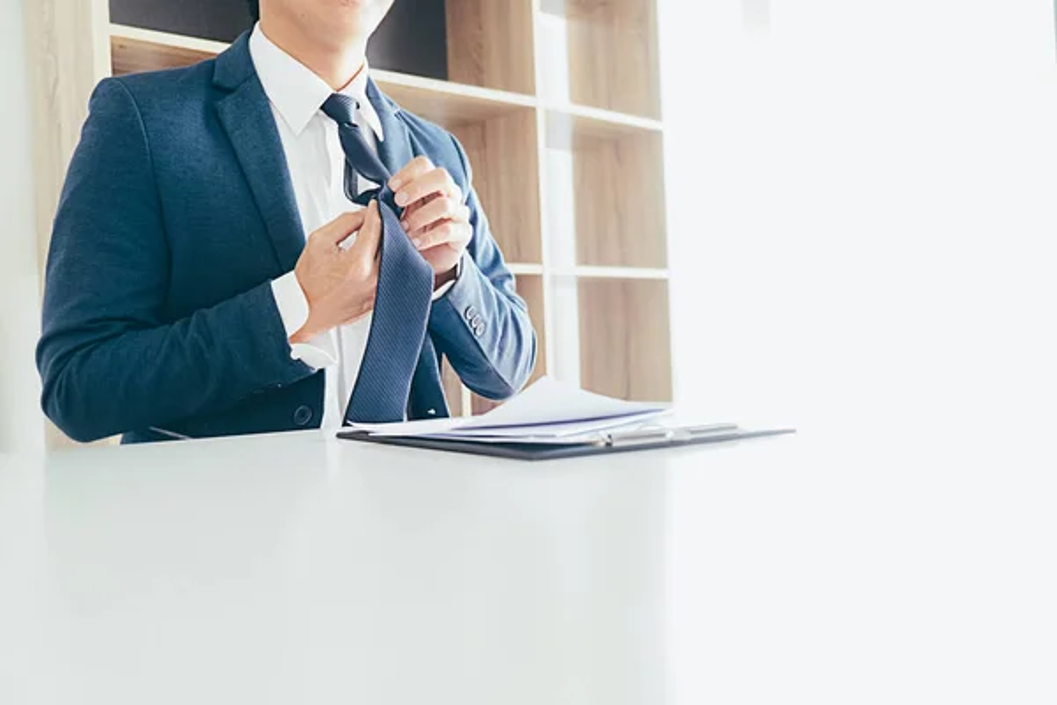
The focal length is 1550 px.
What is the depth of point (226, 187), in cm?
183.9
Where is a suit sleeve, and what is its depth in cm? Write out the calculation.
Position in the image: (129, 302)
Endpoints: (94, 94), (178, 418)
Size in the image = √((178 − 94)² + (418 − 94)²) = 335 px
Real size ≈ 37.3 cm
Distance = focal length × real size / size in the image = 1550 × 37.3 / 335 = 172.6 cm
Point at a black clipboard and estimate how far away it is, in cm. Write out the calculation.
Position in the image: (575, 448)
Endpoints: (339, 437), (793, 430)
Size in the image = √((793 − 339)² + (437 − 430)²) = 454 px
Real size ≈ 37.3 cm
Distance = focal length × real size / size in the image = 1550 × 37.3 / 454 = 127.3 cm
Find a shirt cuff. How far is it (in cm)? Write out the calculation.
Position in the image: (296, 321)
Endpoints: (279, 277), (323, 367)
Size in the image = √((323 − 279)² + (367 − 277)²) = 100 px
Real size ≈ 10.4 cm
Distance = focal length × real size / size in the image = 1550 × 10.4 / 100 = 161.2 cm
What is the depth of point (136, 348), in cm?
168.0
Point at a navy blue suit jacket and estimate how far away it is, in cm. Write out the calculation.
Position in the image: (217, 265)
Endpoints: (51, 244), (527, 314)
Size in the image = √((527 − 51)² + (314 − 244)²) = 481 px
Real size ≈ 55.8 cm
Distance = focal length × real size / size in the image = 1550 × 55.8 / 481 = 179.8 cm
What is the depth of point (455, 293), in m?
1.777
